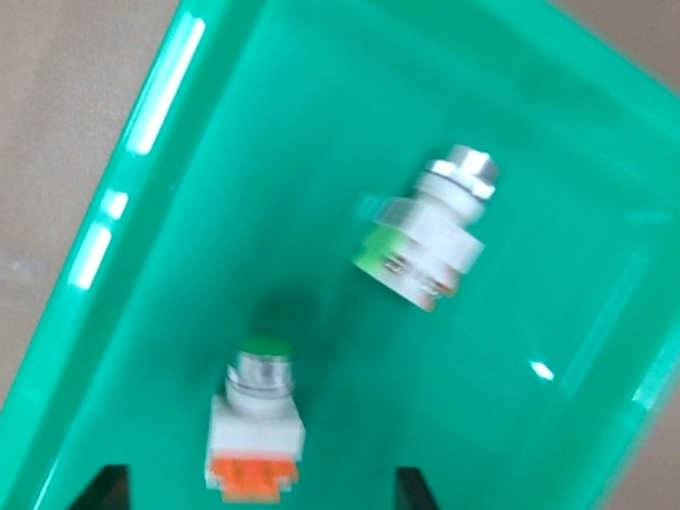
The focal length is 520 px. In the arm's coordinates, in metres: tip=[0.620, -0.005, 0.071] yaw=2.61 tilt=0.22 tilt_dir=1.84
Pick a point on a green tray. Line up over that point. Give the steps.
Green tray: at (308, 82)
Spot straight below the gripper: (252, 422)
Offset right in the picture ≈ 0.032 m
Offset up in the picture ≈ 0.130 m
Picture right, in the arm's axes = (cos(yaw), sin(yaw)) = (cos(2.61), sin(2.61)) = (-0.862, 0.507)
Picture up, in the arm's axes = (-sin(yaw), cos(yaw)) = (-0.507, -0.862)
Move = offset right × picture right + offset up × picture up = 0.032 × (-0.862, 0.507) + 0.130 × (-0.507, -0.862) = (-0.093, -0.096) m
Target = tip + move = (0.620, -0.005) + (-0.093, -0.096) = (0.527, -0.101) m
Length of the move = √((-0.093)² + (-0.096)²) = 0.134 m
Lined up to begin with (within 0.02 m)? 0.134 ≥ 0.02, so no
